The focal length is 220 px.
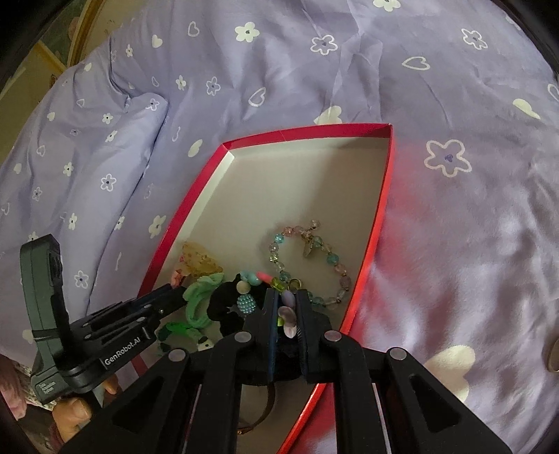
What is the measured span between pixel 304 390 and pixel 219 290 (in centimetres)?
9.4

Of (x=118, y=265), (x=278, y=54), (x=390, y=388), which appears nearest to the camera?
(x=390, y=388)

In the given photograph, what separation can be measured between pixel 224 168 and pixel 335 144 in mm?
147

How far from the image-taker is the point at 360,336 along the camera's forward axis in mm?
110

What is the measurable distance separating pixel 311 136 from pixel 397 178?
9.5cm

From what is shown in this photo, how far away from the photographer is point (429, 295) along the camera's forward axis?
0.10 meters

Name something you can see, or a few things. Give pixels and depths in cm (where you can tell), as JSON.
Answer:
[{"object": "brown strap", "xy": [267, 409], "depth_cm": 10.6}, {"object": "colourful beaded bracelet", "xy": [246, 302]}, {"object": "pastel glass-bead bracelet", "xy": [307, 258]}]

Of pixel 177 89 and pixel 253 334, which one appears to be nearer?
pixel 253 334

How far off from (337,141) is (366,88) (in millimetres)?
101

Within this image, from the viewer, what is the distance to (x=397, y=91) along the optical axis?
0.17 metres

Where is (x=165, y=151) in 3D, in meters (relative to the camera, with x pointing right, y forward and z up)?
(-0.281, 0.422, 0.210)

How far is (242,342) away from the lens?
7.2 centimetres

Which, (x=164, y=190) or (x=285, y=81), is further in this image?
(x=164, y=190)

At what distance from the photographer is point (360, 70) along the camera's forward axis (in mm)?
203

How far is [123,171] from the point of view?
40.6 centimetres

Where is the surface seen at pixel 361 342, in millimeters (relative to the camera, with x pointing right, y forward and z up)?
(44, 107, -59)

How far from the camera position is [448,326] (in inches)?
3.39

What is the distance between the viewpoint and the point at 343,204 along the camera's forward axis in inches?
6.28
